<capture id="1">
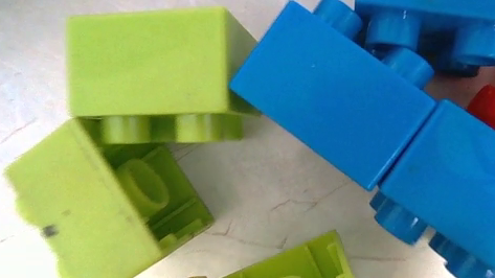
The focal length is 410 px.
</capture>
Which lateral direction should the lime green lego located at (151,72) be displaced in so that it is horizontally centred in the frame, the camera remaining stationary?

right

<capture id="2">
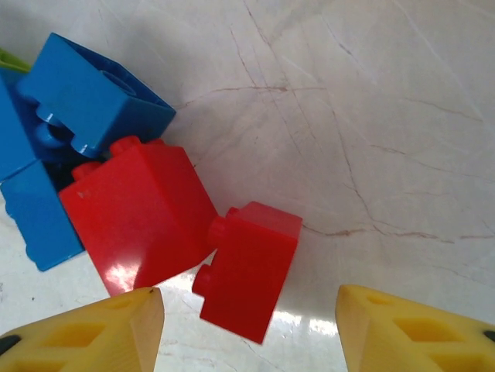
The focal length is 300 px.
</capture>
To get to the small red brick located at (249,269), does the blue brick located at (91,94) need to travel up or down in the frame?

down

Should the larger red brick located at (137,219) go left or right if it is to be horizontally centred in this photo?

right

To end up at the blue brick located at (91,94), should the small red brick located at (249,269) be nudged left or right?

left

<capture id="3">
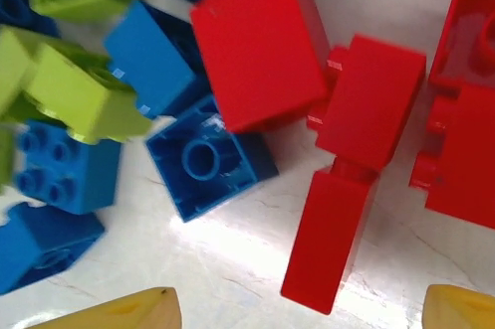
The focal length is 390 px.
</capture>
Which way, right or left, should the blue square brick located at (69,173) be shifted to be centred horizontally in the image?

right

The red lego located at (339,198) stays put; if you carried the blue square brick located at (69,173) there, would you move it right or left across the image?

right

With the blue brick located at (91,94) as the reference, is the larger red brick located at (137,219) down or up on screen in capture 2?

down

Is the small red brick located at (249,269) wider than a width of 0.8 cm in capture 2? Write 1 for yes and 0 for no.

1

